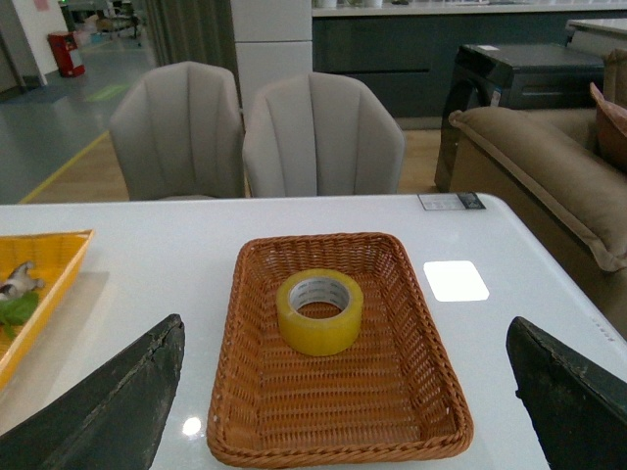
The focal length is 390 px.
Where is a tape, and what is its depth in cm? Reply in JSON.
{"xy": [314, 337], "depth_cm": 46.6}
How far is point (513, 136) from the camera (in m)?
1.308
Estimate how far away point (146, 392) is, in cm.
8.0
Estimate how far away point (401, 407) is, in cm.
43.2
